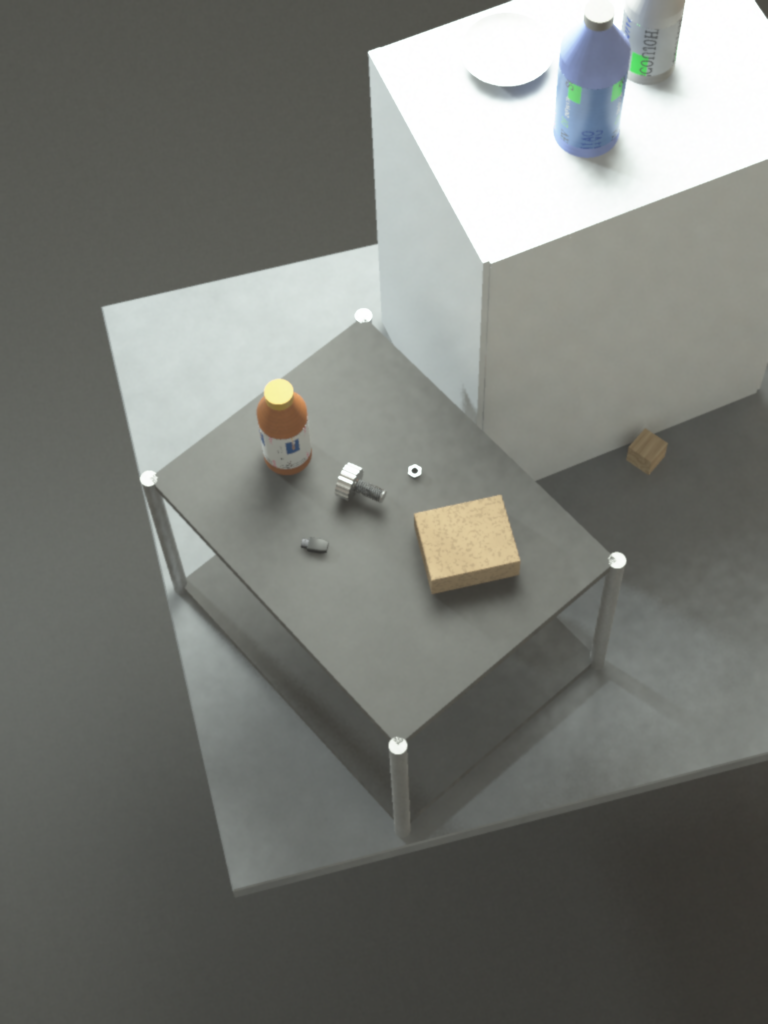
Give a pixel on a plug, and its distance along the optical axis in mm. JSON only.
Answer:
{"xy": [315, 545], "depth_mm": 2045}

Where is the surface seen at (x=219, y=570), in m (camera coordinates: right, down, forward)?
(-0.203, 0.072, 2.353)

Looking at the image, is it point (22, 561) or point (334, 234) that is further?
point (334, 234)

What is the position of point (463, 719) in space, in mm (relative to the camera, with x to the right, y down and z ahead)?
(94, 246, 2259)

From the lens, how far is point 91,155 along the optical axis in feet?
12.470

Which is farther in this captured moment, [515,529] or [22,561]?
[22,561]

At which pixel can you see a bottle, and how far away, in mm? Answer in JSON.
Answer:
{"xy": [591, 83], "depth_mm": 1863}

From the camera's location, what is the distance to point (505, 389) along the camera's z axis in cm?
216.5

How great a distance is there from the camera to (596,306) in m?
2.085

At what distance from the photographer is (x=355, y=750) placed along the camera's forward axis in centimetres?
224.5

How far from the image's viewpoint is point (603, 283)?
204.8 cm

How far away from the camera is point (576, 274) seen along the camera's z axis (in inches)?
79.01

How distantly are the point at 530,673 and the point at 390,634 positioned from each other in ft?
1.082

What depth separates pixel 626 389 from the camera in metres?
2.295

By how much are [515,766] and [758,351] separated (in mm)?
596

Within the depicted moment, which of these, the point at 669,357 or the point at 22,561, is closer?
the point at 669,357

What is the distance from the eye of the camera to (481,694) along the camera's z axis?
7.455ft

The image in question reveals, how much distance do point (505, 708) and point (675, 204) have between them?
644 mm

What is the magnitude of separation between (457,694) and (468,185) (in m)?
0.525
